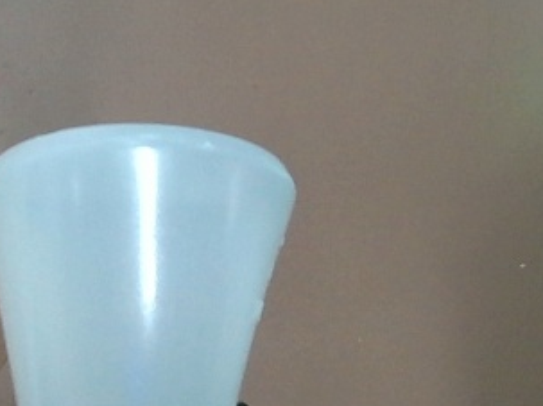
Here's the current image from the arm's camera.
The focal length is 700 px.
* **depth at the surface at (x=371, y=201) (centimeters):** 44
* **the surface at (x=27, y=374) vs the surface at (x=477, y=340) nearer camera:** surface at (x=27, y=374)
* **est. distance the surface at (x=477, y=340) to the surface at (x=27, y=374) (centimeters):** 39
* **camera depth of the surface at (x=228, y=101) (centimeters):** 40
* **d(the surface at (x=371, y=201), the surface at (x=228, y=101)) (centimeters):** 11
